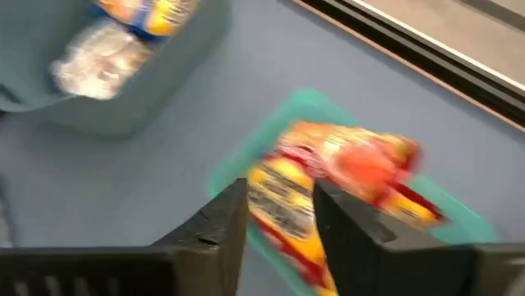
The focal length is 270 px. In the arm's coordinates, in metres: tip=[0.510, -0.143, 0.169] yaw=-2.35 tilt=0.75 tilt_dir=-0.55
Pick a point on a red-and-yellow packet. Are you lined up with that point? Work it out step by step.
Red-and-yellow packet: at (283, 201)
Where the gripper would land if lowered vertically: (301, 216)
Error right in the image: about -0.013 m
Error up in the image: about 0.010 m
Image right, in the arm's axes = (cos(yaw), sin(yaw)) = (cos(-2.35), sin(-2.35)) = (-0.703, -0.711)
Image up, in the arm's axes = (-sin(yaw), cos(yaw)) = (0.711, -0.703)
Move = error right * image right + error up * image up = -0.013 * (-0.703, -0.711) + 0.010 * (0.711, -0.703) = (0.016, 0.002) m
New position = tip + move = (0.510, -0.143) + (0.016, 0.002) = (0.526, -0.141) m
Length of the move = sqrt(0.016^2 + 0.002^2) = 0.016 m
Lined up (within 0.02 m)? 0.016 < 0.02, so yes
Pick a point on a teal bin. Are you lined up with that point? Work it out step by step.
Teal bin: at (308, 107)
Where the gripper would land if lowered vertically: (301, 216)
Error right in the image: about 0.008 m
Error up in the image: about 0.095 m
Image right, in the arm's axes = (cos(yaw), sin(yaw)) = (cos(-2.35), sin(-2.35)) = (-0.703, -0.711)
Image up, in the arm's axes = (-sin(yaw), cos(yaw)) = (0.711, -0.703)
Move = error right * image right + error up * image up = 0.008 * (-0.703, -0.711) + 0.095 * (0.711, -0.703) = (0.062, -0.072) m
New position = tip + move = (0.510, -0.143) + (0.062, -0.072) = (0.572, -0.215) m
Length of the move = sqrt(0.062^2 + (-0.072)^2) = 0.095 m
Lined up (within 0.02 m)? 0.095 >= 0.02, so no
